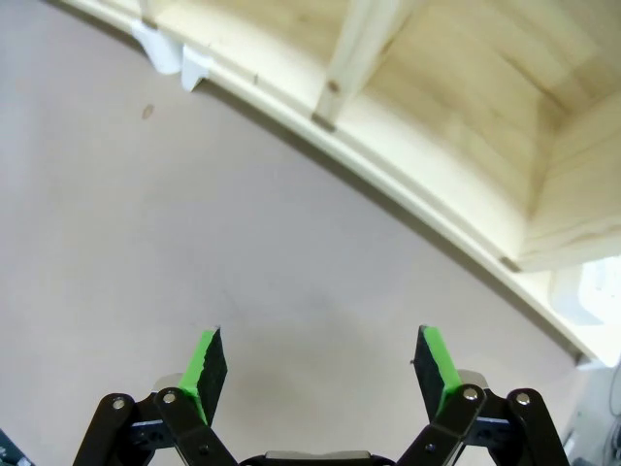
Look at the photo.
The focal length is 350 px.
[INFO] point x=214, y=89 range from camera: 313 mm.
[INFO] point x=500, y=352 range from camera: 312 mm.
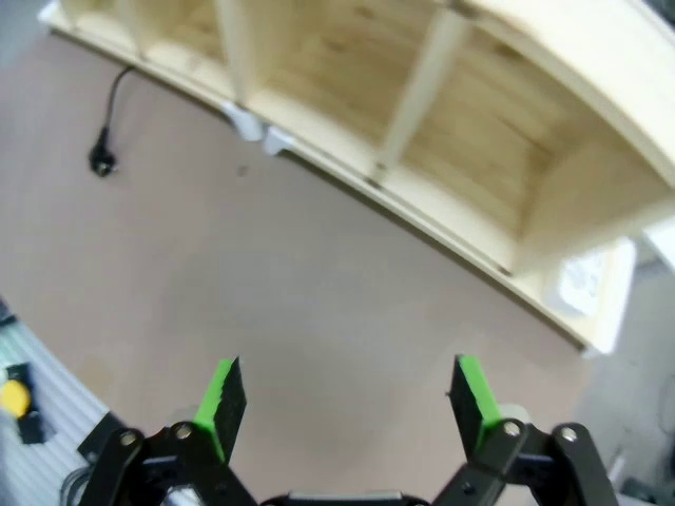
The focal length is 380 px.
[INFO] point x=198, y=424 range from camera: 99 mm.
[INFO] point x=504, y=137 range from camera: 466 mm.
